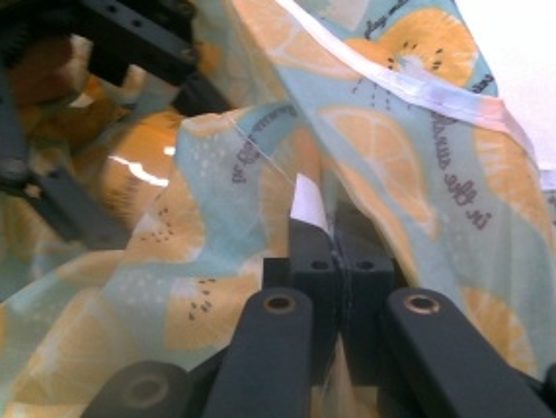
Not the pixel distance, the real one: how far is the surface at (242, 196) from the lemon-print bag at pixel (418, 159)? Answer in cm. I'd say 4.8 centimetres.
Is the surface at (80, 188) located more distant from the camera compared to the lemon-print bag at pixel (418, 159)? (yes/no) yes
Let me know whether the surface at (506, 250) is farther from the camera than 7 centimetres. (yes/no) yes
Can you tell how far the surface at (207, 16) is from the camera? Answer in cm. Maybe 19.0 centimetres.
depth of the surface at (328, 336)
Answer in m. 0.079 metres.
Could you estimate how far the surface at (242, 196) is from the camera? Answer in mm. Roughly 120 millimetres.
